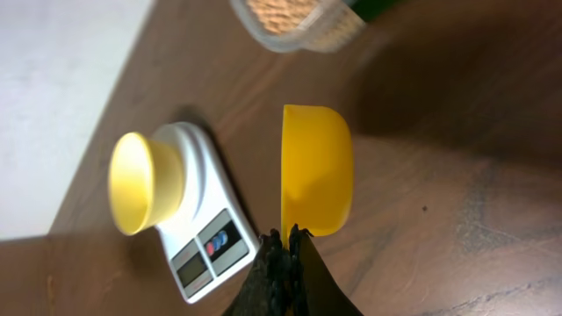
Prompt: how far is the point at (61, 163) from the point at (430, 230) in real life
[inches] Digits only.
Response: 32.9

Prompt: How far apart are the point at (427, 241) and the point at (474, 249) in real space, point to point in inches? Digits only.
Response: 1.1

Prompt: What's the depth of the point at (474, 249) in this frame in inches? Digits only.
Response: 7.3

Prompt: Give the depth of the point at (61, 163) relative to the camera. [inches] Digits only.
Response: 28.1

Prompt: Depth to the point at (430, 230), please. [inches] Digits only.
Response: 8.0

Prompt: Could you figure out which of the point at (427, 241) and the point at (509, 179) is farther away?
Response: point at (427, 241)

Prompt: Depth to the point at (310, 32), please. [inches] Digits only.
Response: 7.7

